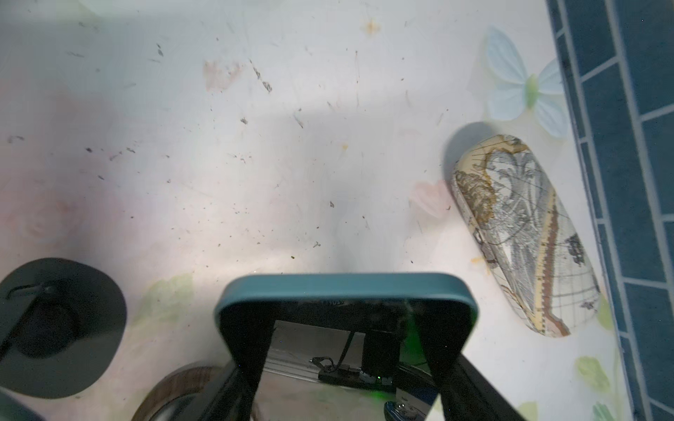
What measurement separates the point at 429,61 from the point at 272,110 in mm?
145

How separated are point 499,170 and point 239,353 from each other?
19.5 cm

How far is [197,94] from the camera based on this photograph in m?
0.182

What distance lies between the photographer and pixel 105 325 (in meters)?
0.163

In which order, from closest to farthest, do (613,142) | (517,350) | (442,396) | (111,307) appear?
(442,396), (111,307), (517,350), (613,142)

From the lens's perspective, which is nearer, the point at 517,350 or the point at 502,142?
the point at 502,142

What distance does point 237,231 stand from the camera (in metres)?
0.180

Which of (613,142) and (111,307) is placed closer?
(111,307)

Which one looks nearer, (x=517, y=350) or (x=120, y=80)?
(x=120, y=80)

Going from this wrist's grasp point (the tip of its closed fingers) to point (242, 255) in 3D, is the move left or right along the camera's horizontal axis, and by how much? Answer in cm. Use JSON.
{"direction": "left", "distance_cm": 7.4}

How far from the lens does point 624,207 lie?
255mm

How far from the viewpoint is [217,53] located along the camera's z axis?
0.186 m

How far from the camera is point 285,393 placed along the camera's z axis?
0.087 metres

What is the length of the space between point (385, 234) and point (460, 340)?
0.131 metres

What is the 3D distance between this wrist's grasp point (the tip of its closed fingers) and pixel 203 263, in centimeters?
13.1

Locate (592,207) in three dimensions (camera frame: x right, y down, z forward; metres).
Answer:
(0.300, -0.015, 0.284)

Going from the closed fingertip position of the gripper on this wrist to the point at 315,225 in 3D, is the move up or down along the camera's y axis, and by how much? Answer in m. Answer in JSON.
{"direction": "up", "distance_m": 0.046}

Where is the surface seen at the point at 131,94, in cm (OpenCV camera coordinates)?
(-15.6, -8.7, 17.5)

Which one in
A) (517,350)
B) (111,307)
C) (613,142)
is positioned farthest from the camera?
(613,142)

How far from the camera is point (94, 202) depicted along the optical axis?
0.167m

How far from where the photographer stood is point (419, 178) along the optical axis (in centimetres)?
20.4

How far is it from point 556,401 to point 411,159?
240 millimetres

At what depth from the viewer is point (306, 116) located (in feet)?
0.633

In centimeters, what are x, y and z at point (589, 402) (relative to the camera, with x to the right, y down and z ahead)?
(22.6, 15.6, 21.6)

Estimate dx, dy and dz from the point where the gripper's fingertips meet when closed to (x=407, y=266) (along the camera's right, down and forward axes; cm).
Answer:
(5.5, -1.5, 10.3)

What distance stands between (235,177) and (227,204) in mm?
20

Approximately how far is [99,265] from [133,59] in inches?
5.63
